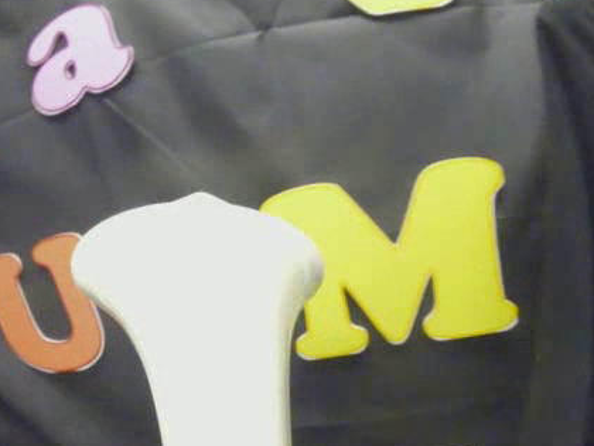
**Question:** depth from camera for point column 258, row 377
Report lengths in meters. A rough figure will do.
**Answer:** 0.12 metres

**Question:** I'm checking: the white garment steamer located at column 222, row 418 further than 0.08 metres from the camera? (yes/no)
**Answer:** Yes

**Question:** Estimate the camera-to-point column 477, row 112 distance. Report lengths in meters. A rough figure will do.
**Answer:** 0.58 metres

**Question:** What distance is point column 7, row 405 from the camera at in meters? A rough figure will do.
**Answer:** 0.68 metres

